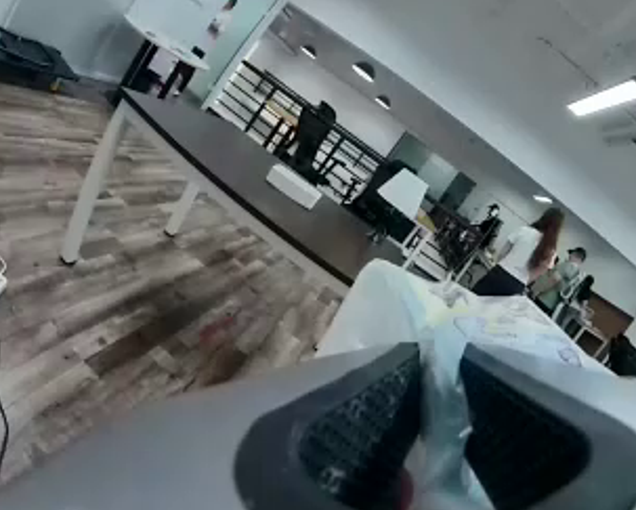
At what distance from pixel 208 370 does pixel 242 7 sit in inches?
171.67

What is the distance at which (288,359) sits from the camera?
65.83 inches

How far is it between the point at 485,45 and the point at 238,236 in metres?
4.13

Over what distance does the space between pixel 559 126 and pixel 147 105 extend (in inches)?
191.76

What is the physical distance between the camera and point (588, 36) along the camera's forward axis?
2.03 meters

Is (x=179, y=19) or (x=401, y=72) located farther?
(x=401, y=72)

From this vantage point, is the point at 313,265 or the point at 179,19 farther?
the point at 179,19

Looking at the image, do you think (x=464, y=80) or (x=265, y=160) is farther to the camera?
(x=464, y=80)

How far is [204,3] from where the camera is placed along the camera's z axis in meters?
3.15

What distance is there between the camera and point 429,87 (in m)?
3.82

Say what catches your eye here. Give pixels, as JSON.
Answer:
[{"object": "packet", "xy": [439, 347]}]

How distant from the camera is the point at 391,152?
566.6cm

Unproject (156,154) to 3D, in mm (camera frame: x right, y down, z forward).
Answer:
(-1399, -783, 2650)

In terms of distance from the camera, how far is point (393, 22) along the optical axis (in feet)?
12.26

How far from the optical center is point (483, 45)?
341.7 centimetres

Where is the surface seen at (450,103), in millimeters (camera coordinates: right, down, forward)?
(1754, -2113, 3795)

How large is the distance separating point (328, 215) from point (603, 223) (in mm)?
4705

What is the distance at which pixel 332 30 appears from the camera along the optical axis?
4.01m
